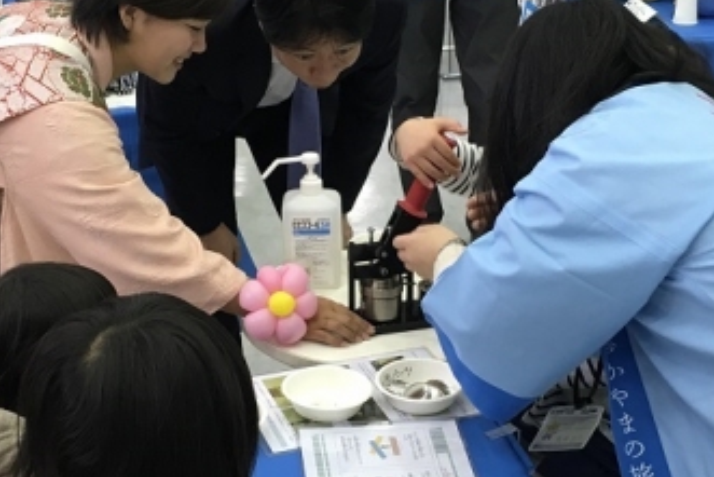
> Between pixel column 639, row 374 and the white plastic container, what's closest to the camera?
Pixel column 639, row 374, it seems.
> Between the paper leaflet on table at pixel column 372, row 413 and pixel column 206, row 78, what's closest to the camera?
The paper leaflet on table at pixel column 372, row 413, it seems.
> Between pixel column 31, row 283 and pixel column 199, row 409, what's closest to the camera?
Pixel column 199, row 409, it seems.
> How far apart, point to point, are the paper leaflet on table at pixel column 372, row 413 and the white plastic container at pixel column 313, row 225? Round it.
Just about 0.4 m.
